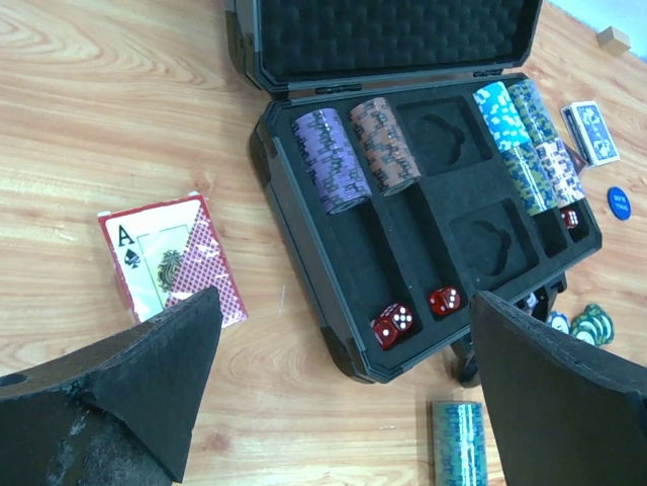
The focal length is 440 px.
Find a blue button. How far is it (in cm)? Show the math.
Position in the image: (619, 201)
Edge pixels: (611, 187), (627, 219)
Size in pixels = √((627 - 611)² + (219 - 187)²) = 36 px
True size ≈ 4.9 cm
Distance from the camera = focal length × true size / size in pixels = 440 × 4.9 / 36 = 59.9 cm
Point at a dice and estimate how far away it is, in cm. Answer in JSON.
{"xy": [446, 301], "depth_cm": 34.0}
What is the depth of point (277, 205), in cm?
32.0
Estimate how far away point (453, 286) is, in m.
0.350
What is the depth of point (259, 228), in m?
0.332
